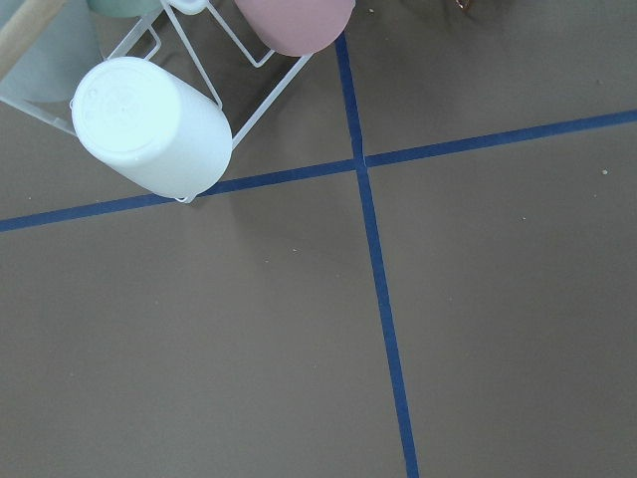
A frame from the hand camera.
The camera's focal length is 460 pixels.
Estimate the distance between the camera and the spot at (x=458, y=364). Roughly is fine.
39 centimetres.
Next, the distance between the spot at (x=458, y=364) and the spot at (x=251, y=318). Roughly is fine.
18 centimetres.
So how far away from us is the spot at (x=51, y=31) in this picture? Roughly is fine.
28 centimetres.
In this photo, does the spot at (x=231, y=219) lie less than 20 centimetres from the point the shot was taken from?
No.
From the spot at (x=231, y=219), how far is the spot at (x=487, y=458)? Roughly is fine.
29 centimetres.
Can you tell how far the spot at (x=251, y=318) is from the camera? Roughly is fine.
39 centimetres.
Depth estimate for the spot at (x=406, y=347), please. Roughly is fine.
39 centimetres.
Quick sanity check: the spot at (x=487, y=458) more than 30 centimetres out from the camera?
Yes.
